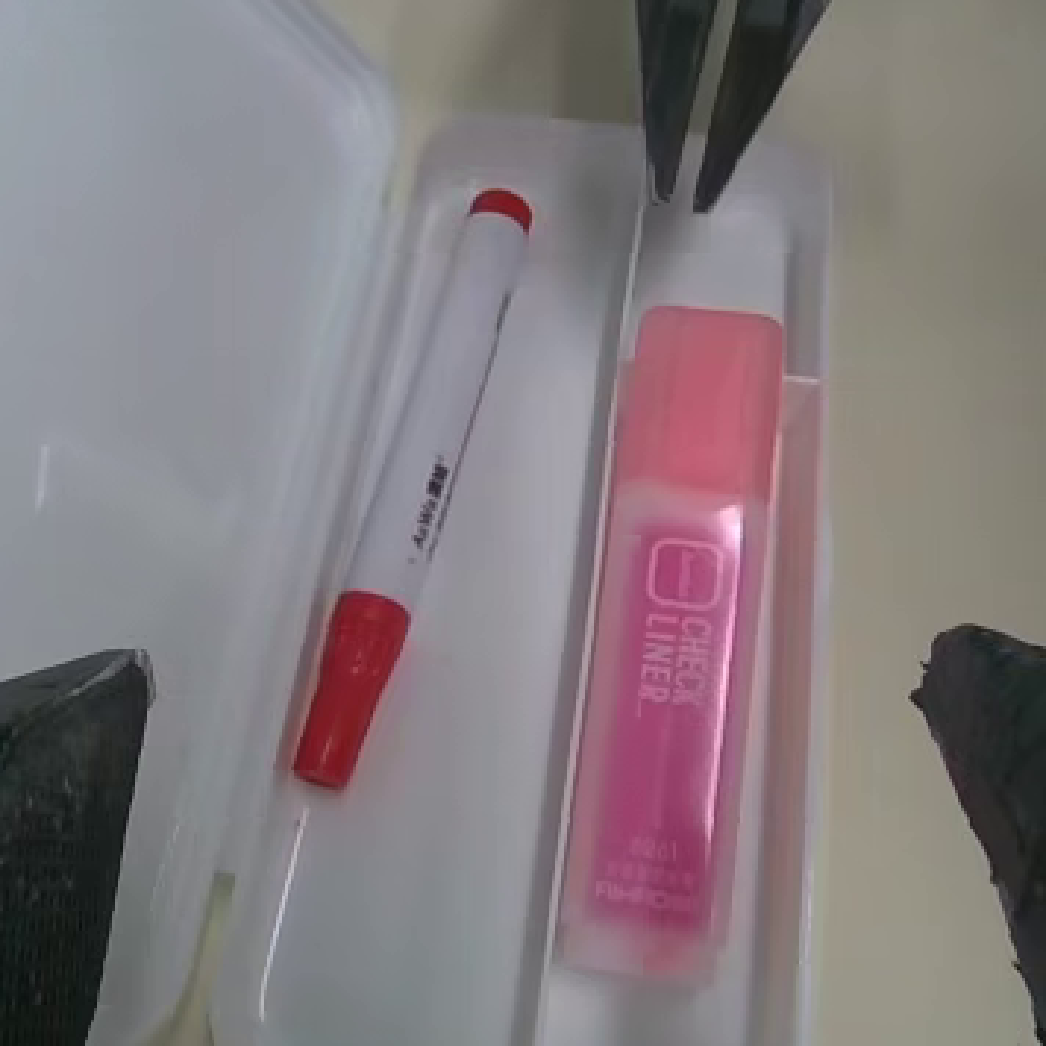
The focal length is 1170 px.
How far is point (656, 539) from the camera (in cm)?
20.2
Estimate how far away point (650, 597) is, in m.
0.201
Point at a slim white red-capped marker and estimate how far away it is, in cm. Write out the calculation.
Pixel: (404, 524)
Edges: (379, 476), (448, 499)
Apparent size = sqrt((448 - 379)^2 + (499 - 476)^2) = 73 px
Actual size: about 1.4 cm
Depth = focal length * actual size / apparent size = 1170 * 1.4 / 73 = 22.4 cm
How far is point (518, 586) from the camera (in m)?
0.211
